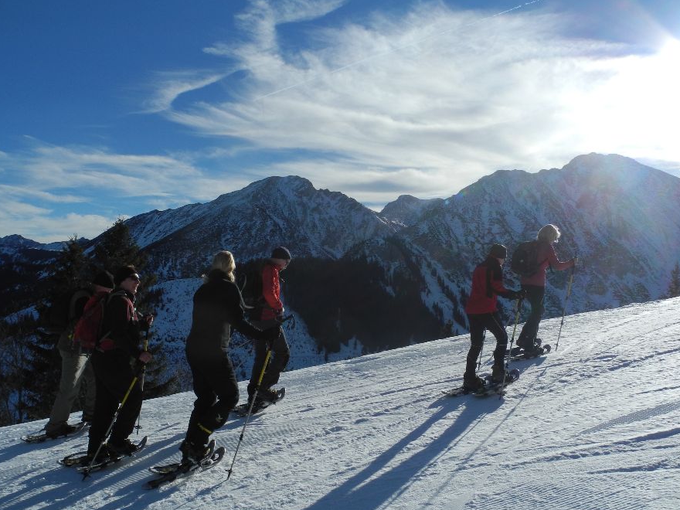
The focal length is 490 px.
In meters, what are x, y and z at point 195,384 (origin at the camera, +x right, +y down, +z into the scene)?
(-1.61, 1.45, 5.46)

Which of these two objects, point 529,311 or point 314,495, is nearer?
point 314,495

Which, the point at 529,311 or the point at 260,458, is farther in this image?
the point at 529,311

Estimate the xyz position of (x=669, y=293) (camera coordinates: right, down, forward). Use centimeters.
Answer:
(3678, 432, 5625)

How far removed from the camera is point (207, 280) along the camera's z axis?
17.6 feet

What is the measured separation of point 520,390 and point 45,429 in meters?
7.24

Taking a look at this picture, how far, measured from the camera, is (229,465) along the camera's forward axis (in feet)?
18.7

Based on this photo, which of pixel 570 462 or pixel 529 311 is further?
pixel 529 311

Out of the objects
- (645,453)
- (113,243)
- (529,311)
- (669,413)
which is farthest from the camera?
(113,243)

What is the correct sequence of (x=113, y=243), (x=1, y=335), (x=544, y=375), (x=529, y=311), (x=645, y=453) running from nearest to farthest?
(x=645, y=453), (x=544, y=375), (x=529, y=311), (x=113, y=243), (x=1, y=335)

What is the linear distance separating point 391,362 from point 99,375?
7118 mm

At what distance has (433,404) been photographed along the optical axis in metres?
7.26

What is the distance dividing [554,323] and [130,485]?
11355 millimetres

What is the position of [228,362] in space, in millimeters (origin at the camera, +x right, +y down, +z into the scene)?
(-1238, 1187, 5425)

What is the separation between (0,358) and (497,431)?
34.6m

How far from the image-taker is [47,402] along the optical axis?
2426 cm

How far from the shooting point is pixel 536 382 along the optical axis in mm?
7559

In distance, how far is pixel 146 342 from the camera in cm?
696

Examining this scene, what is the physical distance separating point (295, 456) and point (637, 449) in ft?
11.6

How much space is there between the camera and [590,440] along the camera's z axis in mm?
4979

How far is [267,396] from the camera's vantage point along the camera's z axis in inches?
320

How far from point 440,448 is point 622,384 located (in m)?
3.01

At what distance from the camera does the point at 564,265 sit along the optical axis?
8.97 metres
